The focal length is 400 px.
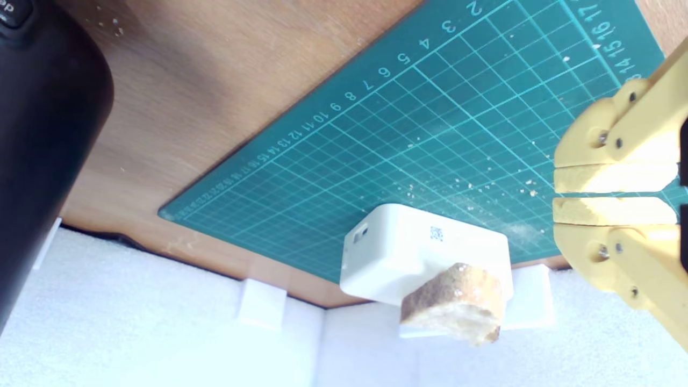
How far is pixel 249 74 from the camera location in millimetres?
246

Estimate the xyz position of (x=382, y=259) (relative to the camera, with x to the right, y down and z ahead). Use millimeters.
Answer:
(42, 48, 335)

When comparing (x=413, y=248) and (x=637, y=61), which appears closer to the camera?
(x=637, y=61)

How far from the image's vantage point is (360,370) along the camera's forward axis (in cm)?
59.9

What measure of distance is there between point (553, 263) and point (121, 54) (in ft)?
1.423

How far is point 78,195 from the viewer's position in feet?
1.399

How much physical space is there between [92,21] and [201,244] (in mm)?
328

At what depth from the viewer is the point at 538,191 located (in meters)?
0.312

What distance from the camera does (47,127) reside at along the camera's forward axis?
172mm

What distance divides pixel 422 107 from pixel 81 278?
45.2cm

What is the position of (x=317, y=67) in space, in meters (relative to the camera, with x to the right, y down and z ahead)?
(-0.009, -0.078, 0.235)

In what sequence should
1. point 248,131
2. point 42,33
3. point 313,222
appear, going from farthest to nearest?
point 313,222 > point 248,131 > point 42,33

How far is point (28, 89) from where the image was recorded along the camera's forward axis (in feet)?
0.538

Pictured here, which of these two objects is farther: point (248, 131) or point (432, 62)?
point (248, 131)

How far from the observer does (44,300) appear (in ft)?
1.500

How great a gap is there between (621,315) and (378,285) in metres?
0.225

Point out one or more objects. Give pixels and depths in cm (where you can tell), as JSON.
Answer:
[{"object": "white rounded box", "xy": [424, 258], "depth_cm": 33.9}, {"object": "bread", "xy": [457, 308]}]

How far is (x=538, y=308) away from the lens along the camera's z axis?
1.390ft
